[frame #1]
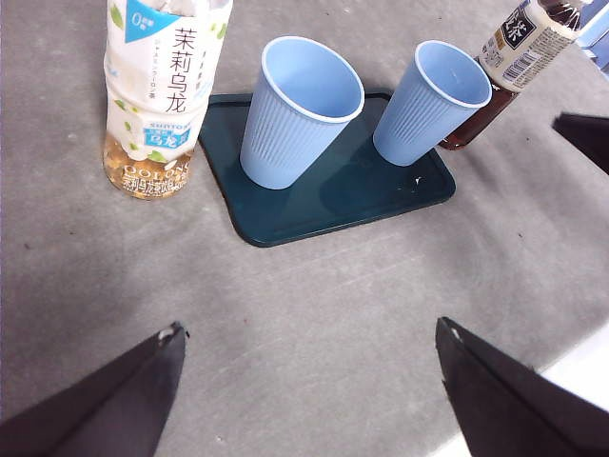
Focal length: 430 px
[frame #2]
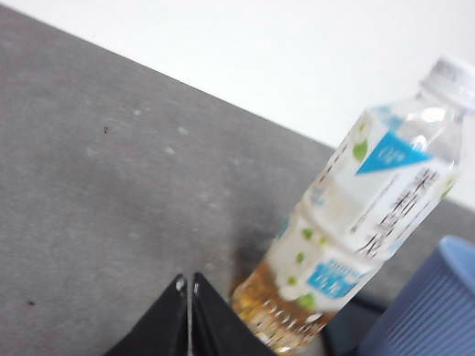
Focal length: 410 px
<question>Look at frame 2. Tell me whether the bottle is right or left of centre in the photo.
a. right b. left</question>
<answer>a</answer>
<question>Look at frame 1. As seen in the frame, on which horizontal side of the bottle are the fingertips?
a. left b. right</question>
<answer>a</answer>
